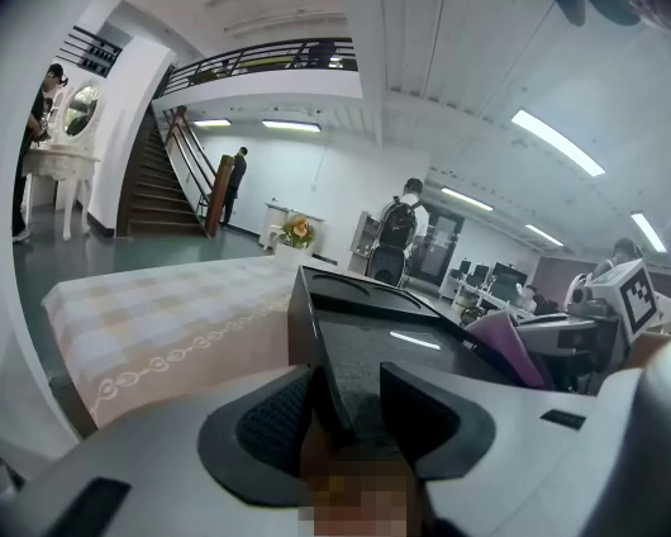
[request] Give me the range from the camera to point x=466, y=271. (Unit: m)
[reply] 4.3 m
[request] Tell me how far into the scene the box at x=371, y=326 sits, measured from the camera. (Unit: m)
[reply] 0.2 m
